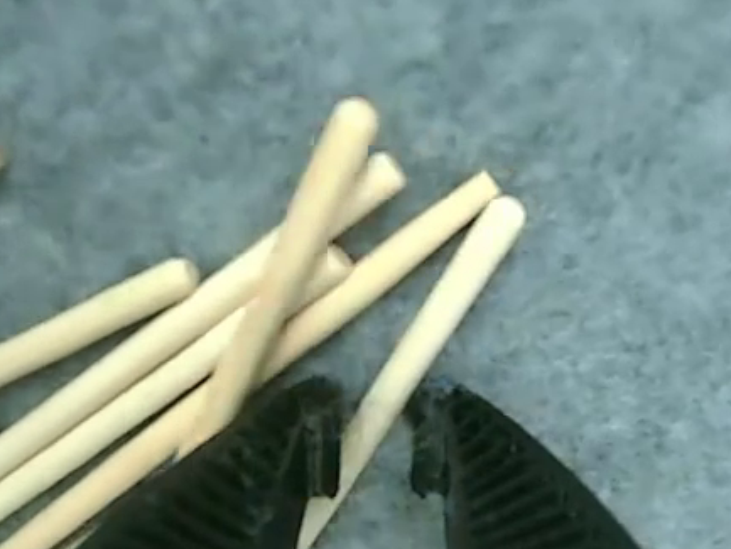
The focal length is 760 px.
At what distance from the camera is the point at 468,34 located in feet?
0.30

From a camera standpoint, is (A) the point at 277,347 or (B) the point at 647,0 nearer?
(B) the point at 647,0

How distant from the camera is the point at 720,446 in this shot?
0.12 m

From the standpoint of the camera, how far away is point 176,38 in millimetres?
94

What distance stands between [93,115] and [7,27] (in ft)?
0.05

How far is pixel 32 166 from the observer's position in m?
0.10

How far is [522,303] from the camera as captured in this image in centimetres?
10.9

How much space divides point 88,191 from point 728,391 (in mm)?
97

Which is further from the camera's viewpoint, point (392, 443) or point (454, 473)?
point (392, 443)

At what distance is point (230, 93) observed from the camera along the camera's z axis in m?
0.10

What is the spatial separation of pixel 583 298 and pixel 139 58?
68 mm

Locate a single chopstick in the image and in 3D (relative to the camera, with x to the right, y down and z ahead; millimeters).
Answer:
(444,304), at (11, 4, 107)

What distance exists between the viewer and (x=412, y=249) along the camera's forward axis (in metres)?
0.10

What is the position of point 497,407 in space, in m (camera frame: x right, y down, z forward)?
(0.020, 0.020, 0.114)

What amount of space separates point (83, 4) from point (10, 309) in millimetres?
46

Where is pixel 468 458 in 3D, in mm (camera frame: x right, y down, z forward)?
(14, 25, 102)

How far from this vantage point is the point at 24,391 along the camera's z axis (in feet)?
0.39
